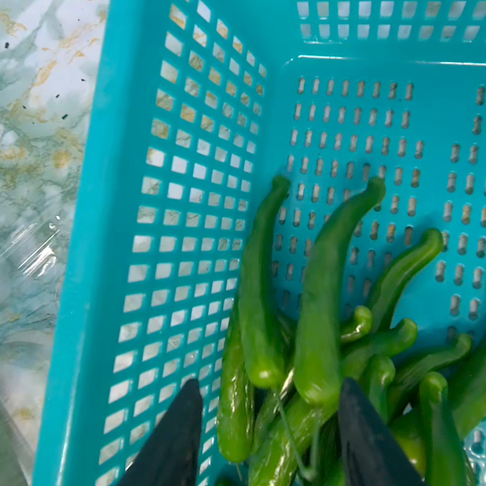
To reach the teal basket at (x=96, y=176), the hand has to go left.
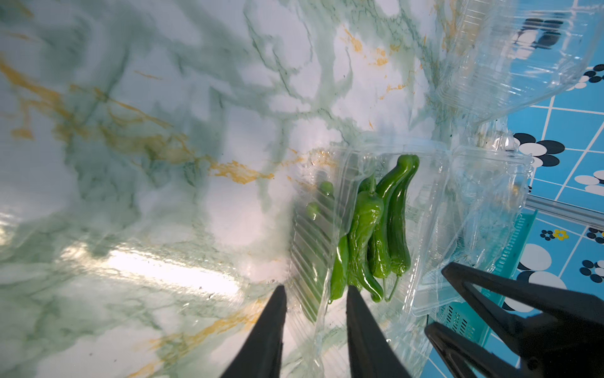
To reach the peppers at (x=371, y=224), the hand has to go right.
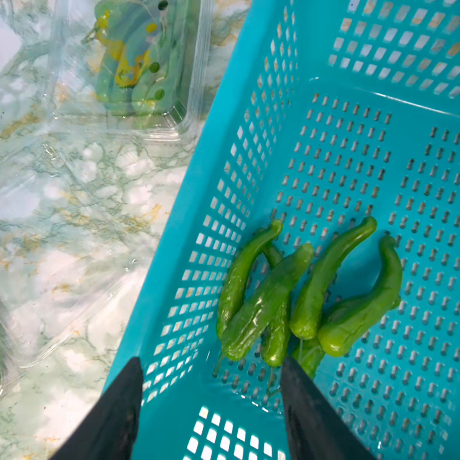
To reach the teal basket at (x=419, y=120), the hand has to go right.
